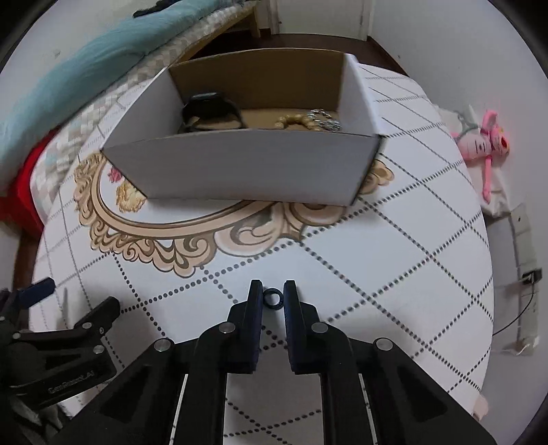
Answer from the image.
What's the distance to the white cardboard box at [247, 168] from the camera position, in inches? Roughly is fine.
around 5 in

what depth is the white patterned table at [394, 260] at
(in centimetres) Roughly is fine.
around 13 cm

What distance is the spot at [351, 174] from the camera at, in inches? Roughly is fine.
around 4 in

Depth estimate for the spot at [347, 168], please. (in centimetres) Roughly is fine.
around 11 cm

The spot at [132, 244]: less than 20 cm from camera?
yep

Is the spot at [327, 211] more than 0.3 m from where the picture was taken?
nope

